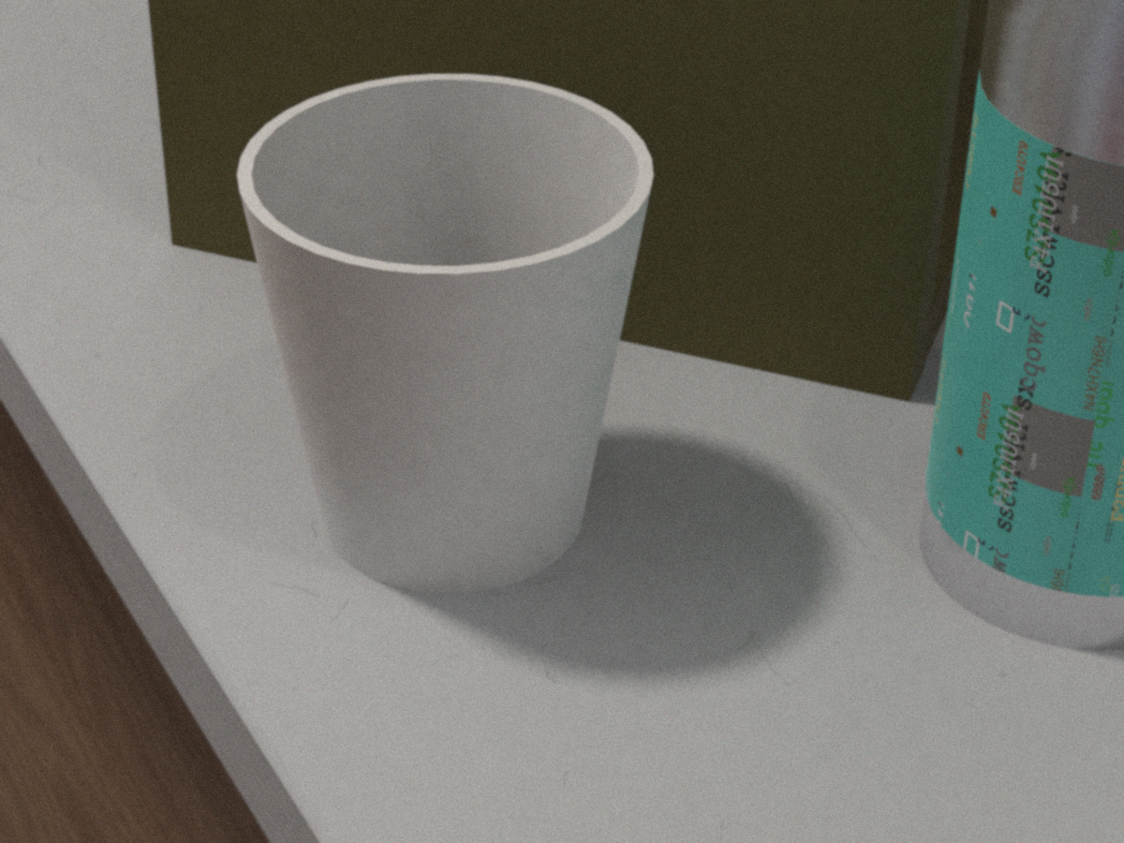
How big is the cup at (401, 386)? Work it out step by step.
True size ≈ 11.4 cm
Opposite edges: (363, 572), (466, 74)
Size in pixels = √((466 - 363)² + (572 - 74)²) = 509 px
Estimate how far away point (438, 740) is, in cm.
46.5
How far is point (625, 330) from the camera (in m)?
0.59
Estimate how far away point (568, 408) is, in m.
0.48
